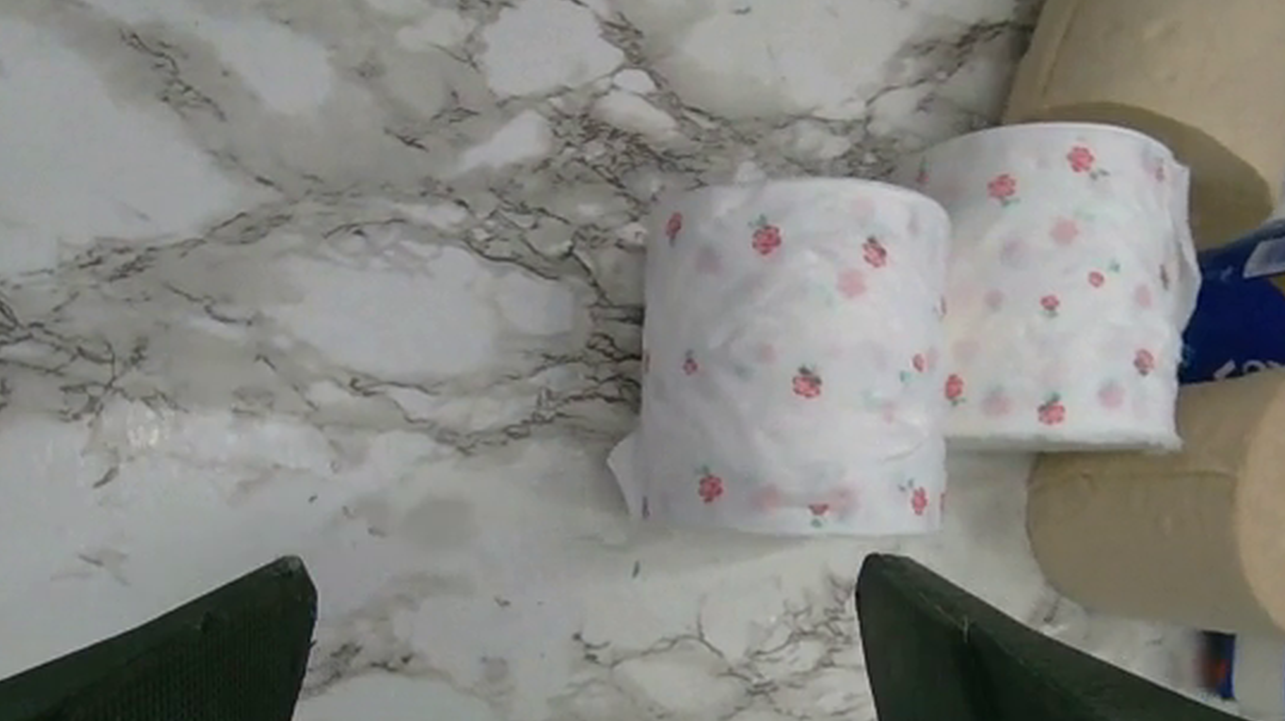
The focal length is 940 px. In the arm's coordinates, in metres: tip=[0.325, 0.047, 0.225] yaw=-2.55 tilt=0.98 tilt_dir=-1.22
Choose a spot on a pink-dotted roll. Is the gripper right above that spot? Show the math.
Pink-dotted roll: at (796, 354)
Where the gripper would land: (417, 548)
Offset right in the picture ≈ 0.104 m
Offset up in the picture ≈ 0.061 m
Picture right, in the arm's axes = (cos(yaw), sin(yaw)) = (cos(-2.55), sin(-2.55)) = (-0.830, -0.558)
Picture up, in the arm's axes = (-sin(yaw), cos(yaw)) = (0.558, -0.830)
Move = offset right × picture right + offset up × picture up = 0.104 × (-0.830, -0.558) + 0.061 × (0.558, -0.830) = (-0.052, -0.109) m
Target = tip + move = (0.325, 0.047) + (-0.052, -0.109) = (0.273, -0.062) m
Length of the move = √((-0.052)² + (-0.109)²) = 0.121 m
Lined up (within 0.02 m)? 0.121 ≥ 0.02, so no
